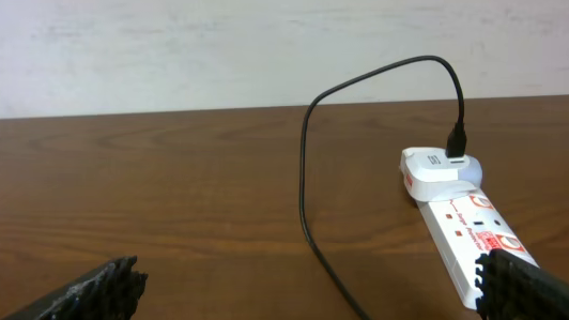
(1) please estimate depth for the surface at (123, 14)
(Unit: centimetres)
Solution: 54.9 centimetres.
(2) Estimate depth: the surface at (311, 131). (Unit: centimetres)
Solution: 52.8 centimetres.
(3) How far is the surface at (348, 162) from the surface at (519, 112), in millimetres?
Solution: 310 millimetres.
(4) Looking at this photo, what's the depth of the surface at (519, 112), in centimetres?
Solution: 52.9 centimetres.
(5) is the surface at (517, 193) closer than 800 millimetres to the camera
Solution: Yes.
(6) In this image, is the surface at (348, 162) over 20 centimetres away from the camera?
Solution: Yes.
